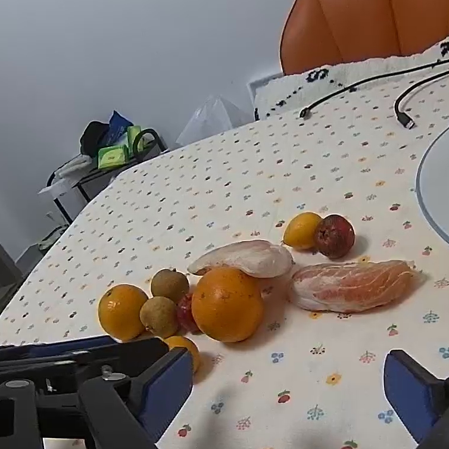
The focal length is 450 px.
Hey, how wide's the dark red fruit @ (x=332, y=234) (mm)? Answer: 25 millimeters
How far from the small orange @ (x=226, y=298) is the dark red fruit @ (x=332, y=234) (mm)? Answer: 78 millimeters
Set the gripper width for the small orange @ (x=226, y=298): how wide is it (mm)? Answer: 41 millimeters
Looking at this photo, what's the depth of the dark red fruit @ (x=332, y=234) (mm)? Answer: 272 millimeters
